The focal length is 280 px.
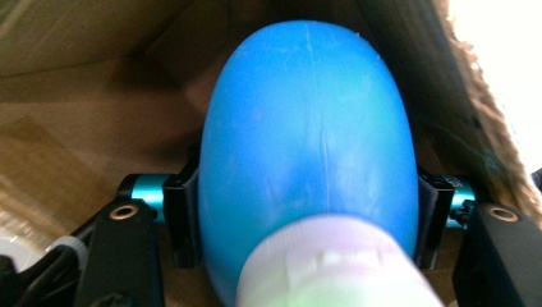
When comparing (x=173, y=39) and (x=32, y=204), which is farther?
(x=173, y=39)

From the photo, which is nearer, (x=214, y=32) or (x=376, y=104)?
(x=376, y=104)

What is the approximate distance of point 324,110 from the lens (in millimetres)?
71

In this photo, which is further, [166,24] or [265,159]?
[166,24]

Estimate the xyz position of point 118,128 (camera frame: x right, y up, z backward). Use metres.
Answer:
(-0.059, 0.010, -0.106)

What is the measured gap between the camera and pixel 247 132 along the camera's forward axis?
72mm

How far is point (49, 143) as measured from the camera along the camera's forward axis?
0.244 ft

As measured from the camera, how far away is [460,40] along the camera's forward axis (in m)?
0.054

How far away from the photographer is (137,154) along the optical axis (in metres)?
0.108

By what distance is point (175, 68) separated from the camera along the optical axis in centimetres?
20.5

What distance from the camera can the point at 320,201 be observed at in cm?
6.7

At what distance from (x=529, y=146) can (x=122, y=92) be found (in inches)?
13.14

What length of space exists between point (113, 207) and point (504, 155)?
9.5 centimetres

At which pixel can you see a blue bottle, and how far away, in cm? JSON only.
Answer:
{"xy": [307, 134], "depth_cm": 6.9}

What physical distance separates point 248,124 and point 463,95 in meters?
0.050

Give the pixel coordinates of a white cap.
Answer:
[329, 271]

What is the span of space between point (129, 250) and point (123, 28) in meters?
0.102

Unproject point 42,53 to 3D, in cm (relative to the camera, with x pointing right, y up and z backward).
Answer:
(-6.7, 2.9, -8.0)

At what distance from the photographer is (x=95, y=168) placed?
77mm
